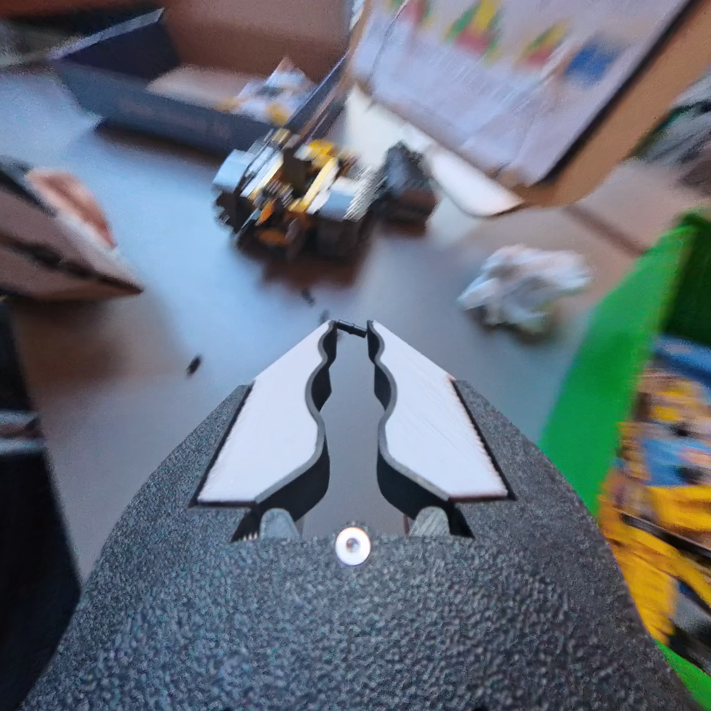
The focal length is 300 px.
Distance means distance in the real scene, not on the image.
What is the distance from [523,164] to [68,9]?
790 mm

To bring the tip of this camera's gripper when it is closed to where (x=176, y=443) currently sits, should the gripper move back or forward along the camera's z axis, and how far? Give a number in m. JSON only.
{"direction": "forward", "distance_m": 0.077}

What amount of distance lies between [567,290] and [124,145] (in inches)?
22.24

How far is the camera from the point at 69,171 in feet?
1.221

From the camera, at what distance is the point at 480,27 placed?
279mm

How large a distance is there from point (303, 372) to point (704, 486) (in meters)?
0.285

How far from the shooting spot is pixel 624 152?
0.244 meters

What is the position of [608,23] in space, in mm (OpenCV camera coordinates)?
(194, -254, 228)

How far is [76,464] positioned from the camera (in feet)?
0.718

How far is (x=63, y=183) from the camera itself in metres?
0.233

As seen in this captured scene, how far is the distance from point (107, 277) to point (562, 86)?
1.290 feet

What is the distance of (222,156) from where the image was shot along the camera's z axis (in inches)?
15.85

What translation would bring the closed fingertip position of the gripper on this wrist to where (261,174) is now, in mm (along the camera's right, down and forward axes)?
(-92, -163, 139)

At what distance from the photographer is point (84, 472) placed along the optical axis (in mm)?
216

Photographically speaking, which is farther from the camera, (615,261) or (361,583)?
(615,261)

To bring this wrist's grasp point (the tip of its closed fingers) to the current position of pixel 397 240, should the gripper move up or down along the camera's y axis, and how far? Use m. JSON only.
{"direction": "up", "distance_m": 0.119}

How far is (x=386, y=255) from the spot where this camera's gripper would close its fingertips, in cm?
20.8

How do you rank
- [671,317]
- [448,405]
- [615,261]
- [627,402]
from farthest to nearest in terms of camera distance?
[615,261], [671,317], [627,402], [448,405]

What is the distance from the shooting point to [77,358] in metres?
0.258

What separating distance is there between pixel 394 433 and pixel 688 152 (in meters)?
2.595

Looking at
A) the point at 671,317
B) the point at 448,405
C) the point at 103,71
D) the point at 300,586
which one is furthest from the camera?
the point at 103,71

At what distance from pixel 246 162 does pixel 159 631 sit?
342mm

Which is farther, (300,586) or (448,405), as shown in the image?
(448,405)

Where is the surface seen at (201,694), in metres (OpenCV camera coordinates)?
(-0.019, 0.042, 0.037)

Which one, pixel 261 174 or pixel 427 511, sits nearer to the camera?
pixel 427 511

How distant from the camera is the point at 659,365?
0.254 metres

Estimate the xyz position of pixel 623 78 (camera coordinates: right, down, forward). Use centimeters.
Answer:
(20.8, -21.5, 23.2)
